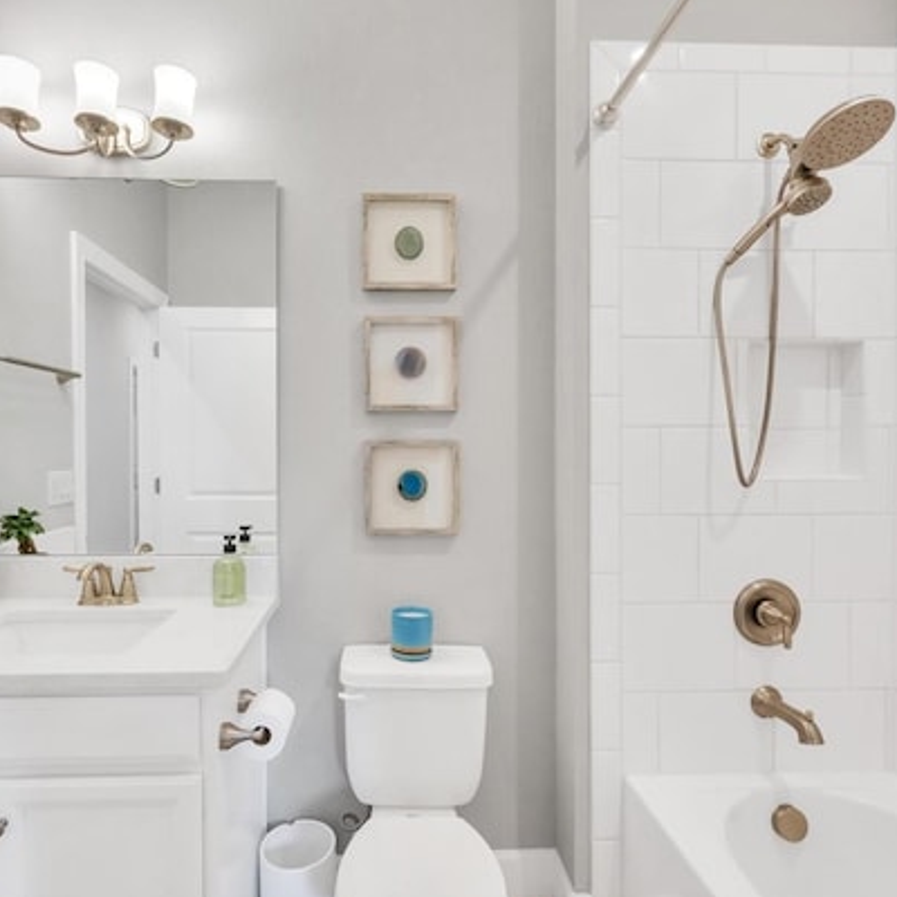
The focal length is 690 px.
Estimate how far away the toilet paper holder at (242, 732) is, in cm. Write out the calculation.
Edges: (245, 689), (245, 743)
Physical size ≈ 10.2 cm
Apparent size = 743 - 689 = 54 px
Distance = focal length × physical size / apparent size = 690 × 10.2 / 54 = 130.3 cm
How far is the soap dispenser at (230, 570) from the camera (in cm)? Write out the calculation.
Edges: (229, 534), (228, 606)
Physical size ≈ 17.5 cm
Apparent size = √((229 - 228)² + (606 - 534)²) = 72 px
Distance = focal length × physical size / apparent size = 690 × 17.5 / 72 = 167.7 cm
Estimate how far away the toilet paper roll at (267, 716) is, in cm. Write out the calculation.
Edges: (266, 687), (266, 761)
Physical size ≈ 14.7 cm
Apparent size = 761 - 687 = 74 px
Distance = focal length × physical size / apparent size = 690 × 14.7 / 74 = 137.1 cm
